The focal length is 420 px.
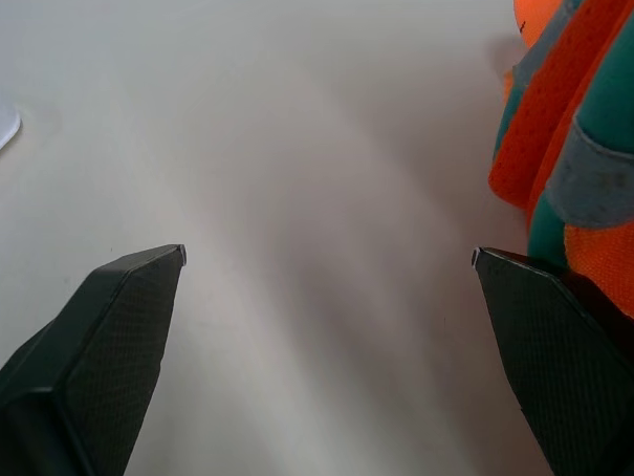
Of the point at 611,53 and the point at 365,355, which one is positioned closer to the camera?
the point at 611,53

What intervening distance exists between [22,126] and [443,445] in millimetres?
223

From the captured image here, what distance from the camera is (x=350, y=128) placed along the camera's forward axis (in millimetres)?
185

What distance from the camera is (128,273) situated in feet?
0.23

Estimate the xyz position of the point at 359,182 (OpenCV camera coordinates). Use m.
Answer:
(0.017, -0.022, 0.166)

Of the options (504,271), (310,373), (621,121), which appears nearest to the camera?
(621,121)

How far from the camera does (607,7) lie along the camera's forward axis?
7.7cm

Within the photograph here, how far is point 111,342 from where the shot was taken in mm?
64

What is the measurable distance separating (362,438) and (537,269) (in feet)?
0.23

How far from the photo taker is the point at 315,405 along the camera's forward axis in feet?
0.40

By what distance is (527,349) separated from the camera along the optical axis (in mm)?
78

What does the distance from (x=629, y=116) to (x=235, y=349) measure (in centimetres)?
11.3

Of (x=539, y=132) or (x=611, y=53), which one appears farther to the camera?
(x=539, y=132)

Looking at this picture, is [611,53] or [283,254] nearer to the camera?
[611,53]

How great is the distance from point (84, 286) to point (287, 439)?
0.07 meters

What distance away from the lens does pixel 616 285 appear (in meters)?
0.09

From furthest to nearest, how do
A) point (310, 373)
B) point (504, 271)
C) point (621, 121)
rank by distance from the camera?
point (310, 373), point (504, 271), point (621, 121)

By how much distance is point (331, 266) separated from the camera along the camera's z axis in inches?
5.76

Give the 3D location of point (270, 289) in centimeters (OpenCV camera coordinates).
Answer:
(-1.6, 1.8, 14.2)

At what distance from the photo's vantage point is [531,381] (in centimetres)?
7.6

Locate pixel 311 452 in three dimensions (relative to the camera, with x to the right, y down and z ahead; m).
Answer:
(-0.001, 0.059, 0.114)

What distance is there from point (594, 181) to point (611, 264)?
2.6 cm

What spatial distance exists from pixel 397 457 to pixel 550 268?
67mm
